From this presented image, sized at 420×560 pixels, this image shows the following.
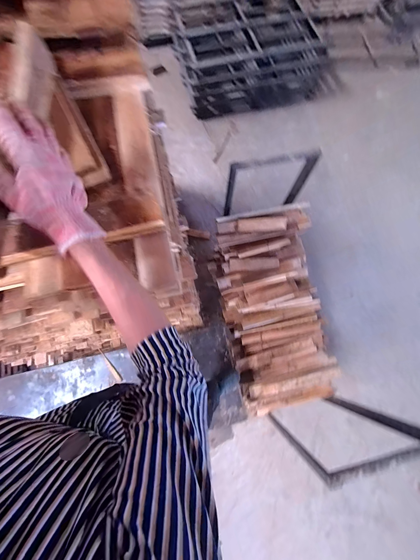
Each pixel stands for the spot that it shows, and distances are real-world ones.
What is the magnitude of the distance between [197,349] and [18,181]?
1.16 meters

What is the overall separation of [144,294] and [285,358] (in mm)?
1378

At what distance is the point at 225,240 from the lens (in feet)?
4.29

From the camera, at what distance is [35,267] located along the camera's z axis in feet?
1.29

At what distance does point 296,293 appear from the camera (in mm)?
1415

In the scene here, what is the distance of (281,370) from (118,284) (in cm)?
139.3

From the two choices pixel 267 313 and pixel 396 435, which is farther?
pixel 396 435

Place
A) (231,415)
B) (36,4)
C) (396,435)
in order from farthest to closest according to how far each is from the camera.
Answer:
(396,435) > (231,415) > (36,4)

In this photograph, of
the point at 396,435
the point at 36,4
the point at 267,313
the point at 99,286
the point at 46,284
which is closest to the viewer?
the point at 99,286

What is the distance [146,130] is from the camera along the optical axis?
46.9cm

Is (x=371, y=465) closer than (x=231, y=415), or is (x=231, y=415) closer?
(x=371, y=465)

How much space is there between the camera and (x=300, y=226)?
1373 mm

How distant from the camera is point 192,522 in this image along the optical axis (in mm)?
153

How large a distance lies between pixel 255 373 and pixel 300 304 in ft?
1.67

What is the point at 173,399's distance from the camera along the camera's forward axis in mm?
228

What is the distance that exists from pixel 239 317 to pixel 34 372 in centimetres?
115.7

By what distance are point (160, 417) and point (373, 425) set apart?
2.20 m

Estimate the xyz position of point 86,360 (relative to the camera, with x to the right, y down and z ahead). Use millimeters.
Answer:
(-668, 434, 1235)

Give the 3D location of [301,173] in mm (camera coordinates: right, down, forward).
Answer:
(489, -567, 1214)

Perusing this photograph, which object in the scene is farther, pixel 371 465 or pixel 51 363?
pixel 51 363

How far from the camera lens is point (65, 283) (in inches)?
15.09

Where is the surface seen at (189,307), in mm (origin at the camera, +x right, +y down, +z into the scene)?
(-96, 130, 1061)

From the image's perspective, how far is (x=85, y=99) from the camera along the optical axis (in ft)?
1.63
